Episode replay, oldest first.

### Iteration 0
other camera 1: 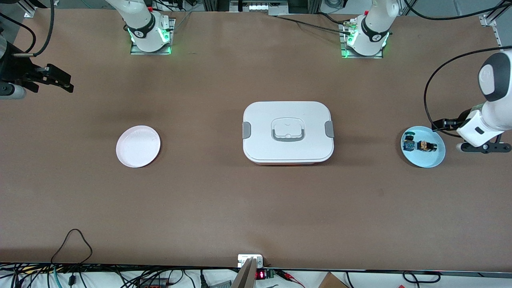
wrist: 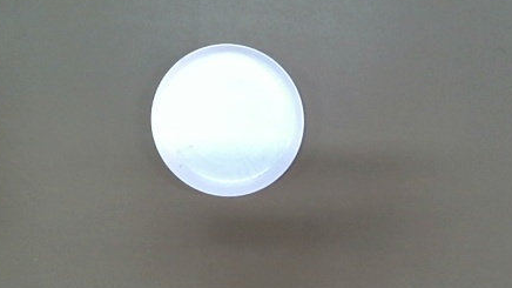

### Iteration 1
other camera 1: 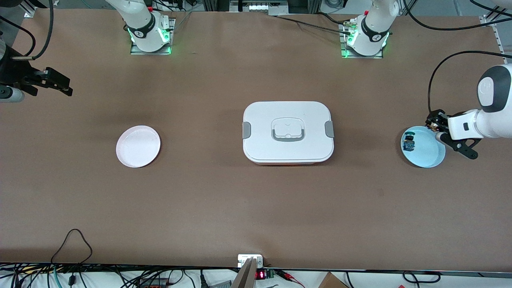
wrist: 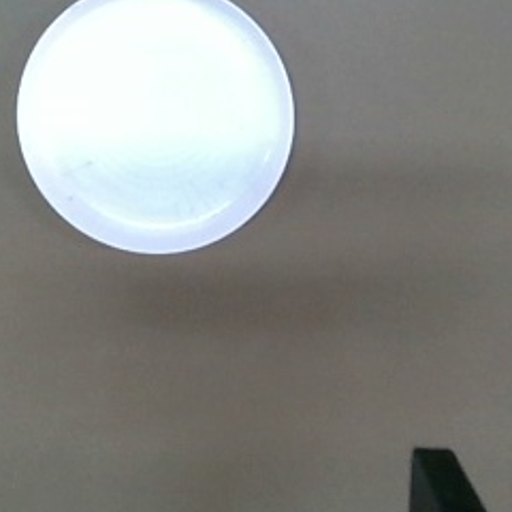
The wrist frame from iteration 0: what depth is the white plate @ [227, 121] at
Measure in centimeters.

About 56.0 cm.

